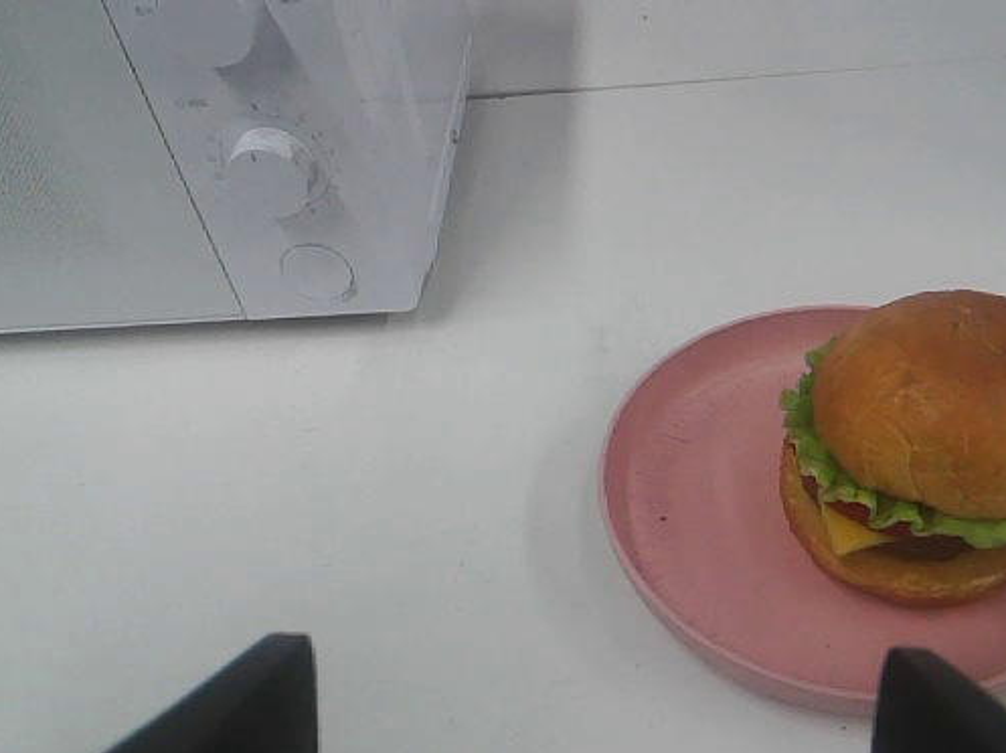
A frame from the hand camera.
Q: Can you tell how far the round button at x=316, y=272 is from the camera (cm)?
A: 51.1
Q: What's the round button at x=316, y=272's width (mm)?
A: 34
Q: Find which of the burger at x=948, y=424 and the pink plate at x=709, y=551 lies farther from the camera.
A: pink plate
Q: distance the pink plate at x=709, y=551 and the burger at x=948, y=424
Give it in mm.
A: 120
